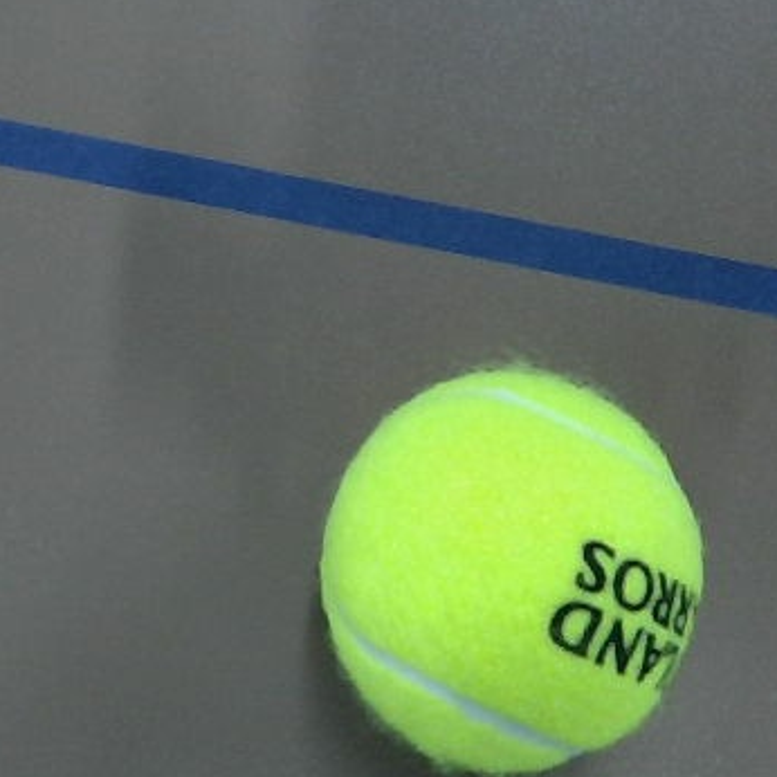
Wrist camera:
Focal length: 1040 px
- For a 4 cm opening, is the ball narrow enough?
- No.
